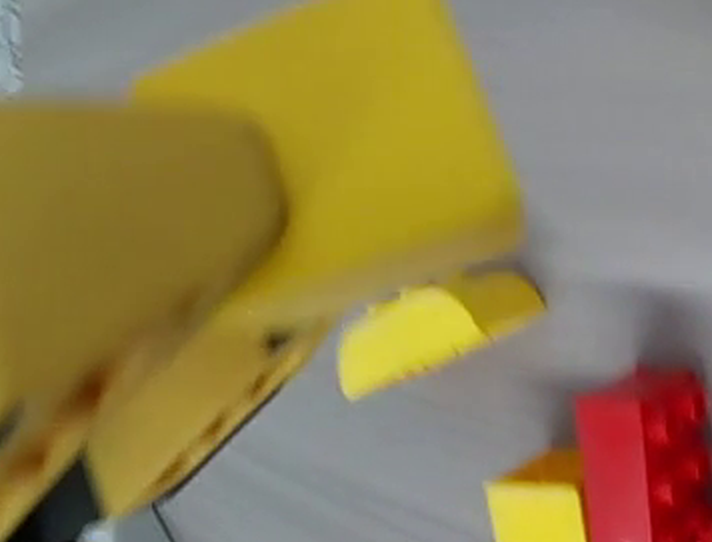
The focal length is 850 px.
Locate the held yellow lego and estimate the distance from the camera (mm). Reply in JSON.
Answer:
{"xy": [379, 143], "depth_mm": 91}

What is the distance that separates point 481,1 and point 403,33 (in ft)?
0.53

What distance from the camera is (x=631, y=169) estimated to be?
212mm

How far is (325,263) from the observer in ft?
0.30

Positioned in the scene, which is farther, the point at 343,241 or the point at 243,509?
the point at 243,509

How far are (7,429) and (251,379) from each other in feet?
0.19

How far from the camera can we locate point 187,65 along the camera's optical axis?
0.10 metres

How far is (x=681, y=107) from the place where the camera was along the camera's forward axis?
0.648ft

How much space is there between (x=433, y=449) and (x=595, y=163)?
0.12m

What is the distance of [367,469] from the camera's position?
316 mm

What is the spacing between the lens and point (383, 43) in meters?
0.09

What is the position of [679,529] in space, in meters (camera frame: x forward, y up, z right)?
(0.192, -0.063, 0.081)

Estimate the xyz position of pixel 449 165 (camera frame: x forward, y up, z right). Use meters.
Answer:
(0.089, 0.011, 0.010)

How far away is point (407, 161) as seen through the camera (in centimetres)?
9.0

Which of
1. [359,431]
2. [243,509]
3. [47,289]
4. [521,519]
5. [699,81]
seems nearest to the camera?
[47,289]

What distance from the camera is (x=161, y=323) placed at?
0.09m

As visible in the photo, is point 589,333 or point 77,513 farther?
point 589,333

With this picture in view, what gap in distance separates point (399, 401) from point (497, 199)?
0.21m
